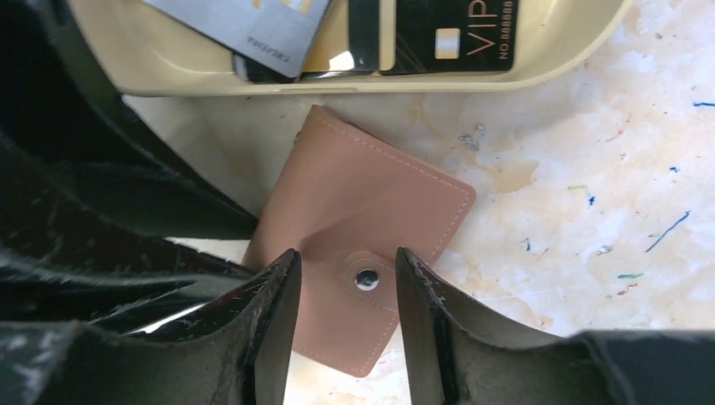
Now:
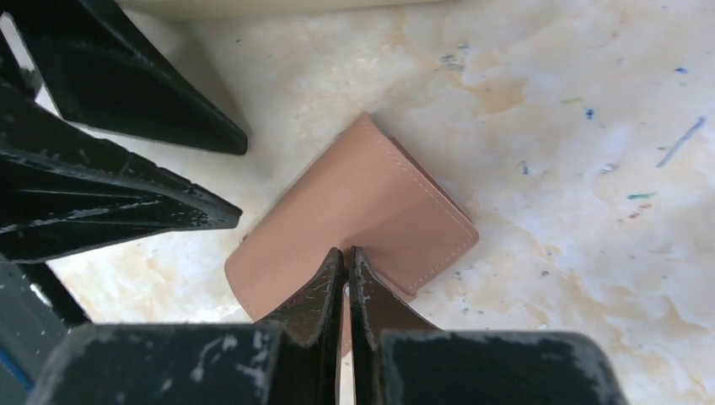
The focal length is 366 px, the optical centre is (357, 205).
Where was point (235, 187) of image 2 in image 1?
[235, 243]
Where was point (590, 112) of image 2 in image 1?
[592, 199]
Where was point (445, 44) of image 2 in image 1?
[464, 124]
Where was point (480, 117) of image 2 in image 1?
[490, 195]
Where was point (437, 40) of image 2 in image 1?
[456, 119]
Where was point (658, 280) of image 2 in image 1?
hidden
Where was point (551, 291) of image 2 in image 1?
hidden
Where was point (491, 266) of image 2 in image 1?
hidden
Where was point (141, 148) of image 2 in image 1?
hidden
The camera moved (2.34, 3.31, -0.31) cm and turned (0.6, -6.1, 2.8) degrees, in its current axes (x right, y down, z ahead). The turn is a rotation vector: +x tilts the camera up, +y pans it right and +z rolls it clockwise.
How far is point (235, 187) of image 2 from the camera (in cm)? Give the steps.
Match in image 1: (235, 243)
Lens distortion: small
Corrected for the turn = (235, 243) rotated by (-0.6, 6.1, -2.8) degrees = (279, 251)
Parallax in y = 251 - 187 = 64 px
Pixels from centre = 251 - 205 = 46 px
Depth = (focal length * move down - pixels from centre * move ahead) / parallax = (366 * 3.31 - 46 * (-0.31)) / 64 = (1211.46 - (-14.26)) / 64 = 1225.72 / 64 = 19.2 cm
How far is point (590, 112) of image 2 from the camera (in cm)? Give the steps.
Match in image 1: (592, 199)
Lens distortion: small
Corrected for the turn = (592, 199) rotated by (-0.6, 6.1, -2.8) degrees = (651, 189)
Parallax in y = 189 - 112 = 77 px
Pixels from centre = 189 - 205 = -16 px
Depth = (focal length * move down - pixels from centre * move ahead) / parallax = (366 * 3.31 - (-16) * (-0.31)) / 77 = (1211.46 - 4.96) / 77 = 1206.5 / 77 = 15.7 cm
